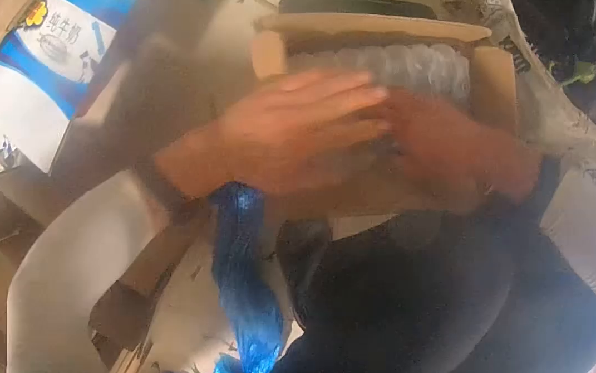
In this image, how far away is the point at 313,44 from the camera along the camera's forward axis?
0.36m

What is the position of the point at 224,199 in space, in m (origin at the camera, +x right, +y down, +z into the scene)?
(-0.141, 0.026, 0.650)

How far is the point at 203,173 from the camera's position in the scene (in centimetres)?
31.7

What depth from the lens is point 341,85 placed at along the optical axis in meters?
0.30

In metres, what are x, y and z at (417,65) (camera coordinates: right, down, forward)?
(0.133, -0.135, 0.351)

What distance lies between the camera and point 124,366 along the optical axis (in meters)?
0.58

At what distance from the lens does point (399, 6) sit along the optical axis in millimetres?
555

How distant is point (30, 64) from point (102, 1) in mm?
160

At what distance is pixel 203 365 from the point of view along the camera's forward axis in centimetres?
80.4

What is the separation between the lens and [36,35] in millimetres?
379

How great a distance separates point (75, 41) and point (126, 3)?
0.315 ft

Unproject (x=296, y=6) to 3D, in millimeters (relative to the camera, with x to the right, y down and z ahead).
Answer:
(-6, -325, 562)

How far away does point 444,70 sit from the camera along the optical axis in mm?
352

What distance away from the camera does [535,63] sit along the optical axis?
1.404 ft
